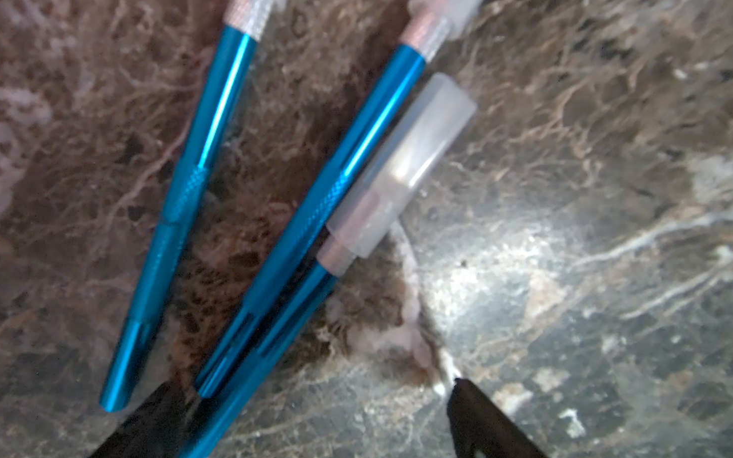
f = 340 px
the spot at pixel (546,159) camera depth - 0.096 meters
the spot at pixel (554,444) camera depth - 0.130 meters
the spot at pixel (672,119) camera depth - 0.101 meters
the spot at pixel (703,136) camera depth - 0.104 meters
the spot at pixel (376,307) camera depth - 0.099 meters
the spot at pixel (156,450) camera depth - 0.076 meters
